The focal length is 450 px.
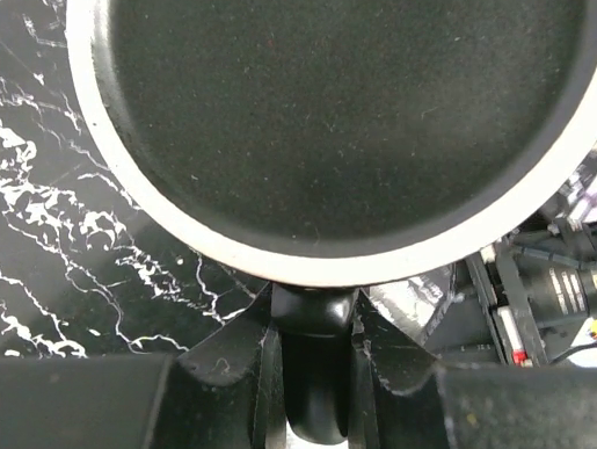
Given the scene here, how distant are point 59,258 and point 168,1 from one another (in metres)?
0.421

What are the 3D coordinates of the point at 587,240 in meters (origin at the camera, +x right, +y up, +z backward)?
(0.175, -0.010, -0.263)

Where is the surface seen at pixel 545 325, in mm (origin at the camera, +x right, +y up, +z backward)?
(153, -63, -270)

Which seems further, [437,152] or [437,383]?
[437,152]

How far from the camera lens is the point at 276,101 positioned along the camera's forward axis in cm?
9.6

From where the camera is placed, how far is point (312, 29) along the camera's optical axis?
0.096 meters

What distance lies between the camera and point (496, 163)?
0.273 ft

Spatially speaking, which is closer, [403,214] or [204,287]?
[403,214]

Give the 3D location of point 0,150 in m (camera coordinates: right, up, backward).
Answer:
(-0.318, 0.079, -0.499)

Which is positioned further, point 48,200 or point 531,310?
point 48,200

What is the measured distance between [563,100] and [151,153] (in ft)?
0.275

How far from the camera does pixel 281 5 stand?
3.85 inches

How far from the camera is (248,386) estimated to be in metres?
0.065

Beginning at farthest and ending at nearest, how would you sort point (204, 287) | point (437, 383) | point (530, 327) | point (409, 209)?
1. point (204, 287)
2. point (530, 327)
3. point (409, 209)
4. point (437, 383)

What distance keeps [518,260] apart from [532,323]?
0.039 meters

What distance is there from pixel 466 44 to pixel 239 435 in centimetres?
8.1

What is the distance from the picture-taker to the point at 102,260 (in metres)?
0.465

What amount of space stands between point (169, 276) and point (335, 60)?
0.408 metres

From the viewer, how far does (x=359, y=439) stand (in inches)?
3.32

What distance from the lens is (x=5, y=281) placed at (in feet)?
1.460

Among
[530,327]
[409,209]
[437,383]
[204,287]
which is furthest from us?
[204,287]

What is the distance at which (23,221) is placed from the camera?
1.546 feet
